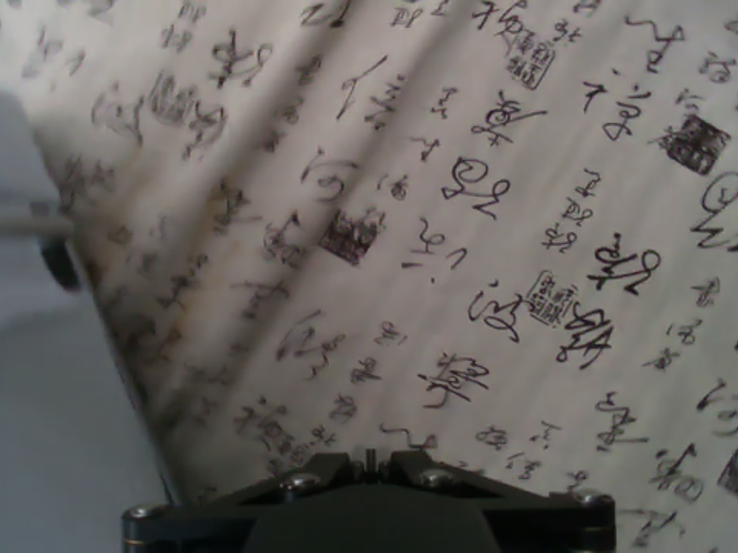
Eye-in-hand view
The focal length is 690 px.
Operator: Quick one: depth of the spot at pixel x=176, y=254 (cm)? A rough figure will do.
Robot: 46
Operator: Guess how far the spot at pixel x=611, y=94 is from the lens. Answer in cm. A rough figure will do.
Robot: 45
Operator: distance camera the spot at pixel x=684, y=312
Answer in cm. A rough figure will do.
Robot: 45
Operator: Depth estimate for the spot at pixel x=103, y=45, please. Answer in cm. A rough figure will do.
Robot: 46
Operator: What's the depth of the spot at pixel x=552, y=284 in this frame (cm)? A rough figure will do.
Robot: 46
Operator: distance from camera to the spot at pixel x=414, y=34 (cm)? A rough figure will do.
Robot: 45
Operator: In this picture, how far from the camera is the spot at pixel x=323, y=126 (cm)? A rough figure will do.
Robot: 45
